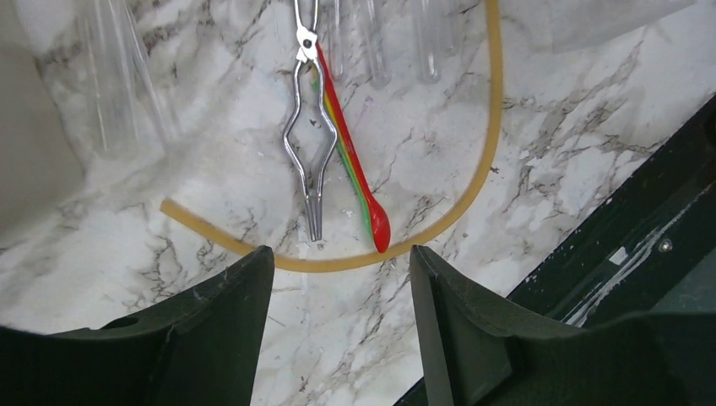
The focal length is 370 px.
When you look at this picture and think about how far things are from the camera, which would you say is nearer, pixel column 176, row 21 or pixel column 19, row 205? pixel column 19, row 205
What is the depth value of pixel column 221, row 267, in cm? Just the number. 24.8
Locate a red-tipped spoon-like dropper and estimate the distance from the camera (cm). column 359, row 182, 24.7 cm
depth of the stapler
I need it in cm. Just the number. Not in this picture.
